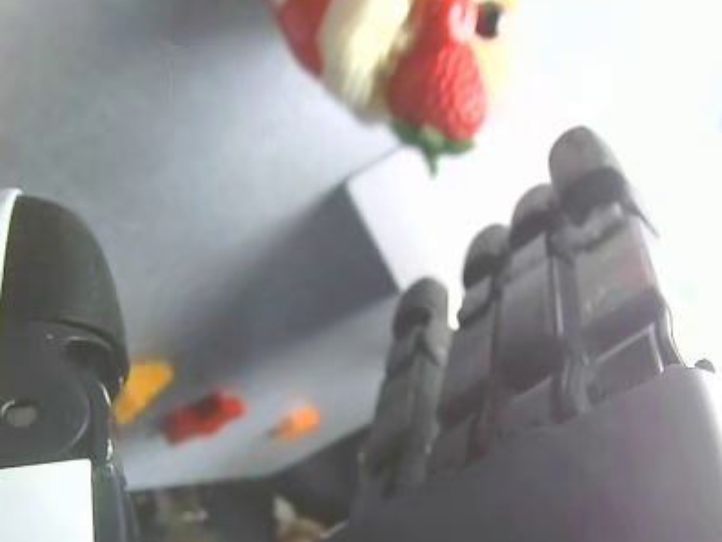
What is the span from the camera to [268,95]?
0.215 m

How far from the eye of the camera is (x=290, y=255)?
12.55 inches

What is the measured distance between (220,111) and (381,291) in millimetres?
229

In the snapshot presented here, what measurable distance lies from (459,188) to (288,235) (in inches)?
3.45

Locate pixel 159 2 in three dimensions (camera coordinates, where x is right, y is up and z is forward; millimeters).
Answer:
(-51, 67, 170)

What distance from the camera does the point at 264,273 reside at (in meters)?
0.324

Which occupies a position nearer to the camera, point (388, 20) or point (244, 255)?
point (388, 20)

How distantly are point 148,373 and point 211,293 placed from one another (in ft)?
0.239

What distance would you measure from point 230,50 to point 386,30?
0.069 meters

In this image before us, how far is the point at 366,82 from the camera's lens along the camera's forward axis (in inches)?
5.94

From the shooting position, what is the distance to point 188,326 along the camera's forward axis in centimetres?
33.8

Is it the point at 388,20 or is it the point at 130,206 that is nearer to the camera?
the point at 388,20

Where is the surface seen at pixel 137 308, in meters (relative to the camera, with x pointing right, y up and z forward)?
(-0.106, -0.019, 0.297)

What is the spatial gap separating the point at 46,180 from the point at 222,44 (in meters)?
0.071

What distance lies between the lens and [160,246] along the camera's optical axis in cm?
26.3

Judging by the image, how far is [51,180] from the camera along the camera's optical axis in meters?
0.206

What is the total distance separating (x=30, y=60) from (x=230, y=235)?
0.389 ft

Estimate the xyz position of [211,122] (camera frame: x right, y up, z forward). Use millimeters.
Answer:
(-49, 48, 215)

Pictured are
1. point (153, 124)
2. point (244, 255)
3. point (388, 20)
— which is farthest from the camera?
point (244, 255)

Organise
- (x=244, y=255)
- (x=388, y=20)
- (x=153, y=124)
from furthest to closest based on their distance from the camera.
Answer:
(x=244, y=255) → (x=153, y=124) → (x=388, y=20)

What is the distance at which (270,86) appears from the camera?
212 millimetres

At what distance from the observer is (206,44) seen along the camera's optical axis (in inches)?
7.36

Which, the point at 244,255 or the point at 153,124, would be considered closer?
the point at 153,124
